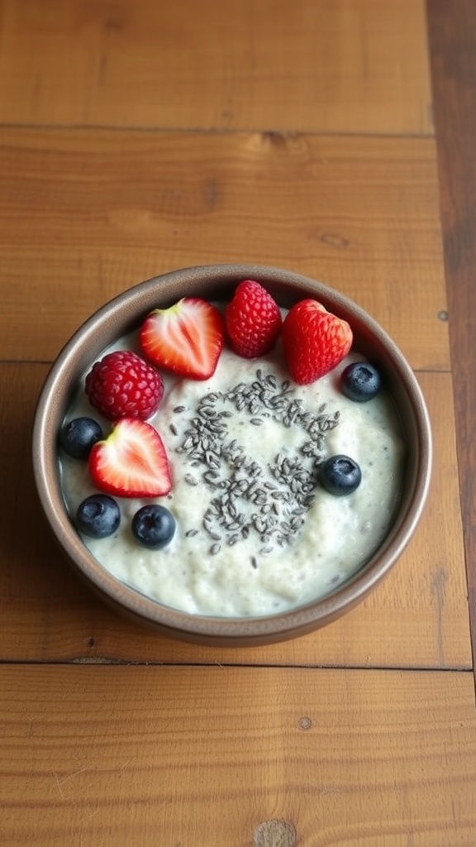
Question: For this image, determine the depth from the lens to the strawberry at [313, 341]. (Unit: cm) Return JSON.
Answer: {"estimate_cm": 51.9}

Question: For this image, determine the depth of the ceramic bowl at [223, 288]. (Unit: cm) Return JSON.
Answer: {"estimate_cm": 54.6}

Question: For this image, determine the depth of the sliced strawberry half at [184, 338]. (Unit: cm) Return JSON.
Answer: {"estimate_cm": 53.0}

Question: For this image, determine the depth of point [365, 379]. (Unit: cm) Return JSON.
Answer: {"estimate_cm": 52.9}

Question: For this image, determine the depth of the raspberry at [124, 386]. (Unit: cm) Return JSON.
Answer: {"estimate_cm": 51.3}

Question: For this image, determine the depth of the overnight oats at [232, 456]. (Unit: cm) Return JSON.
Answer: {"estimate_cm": 51.9}

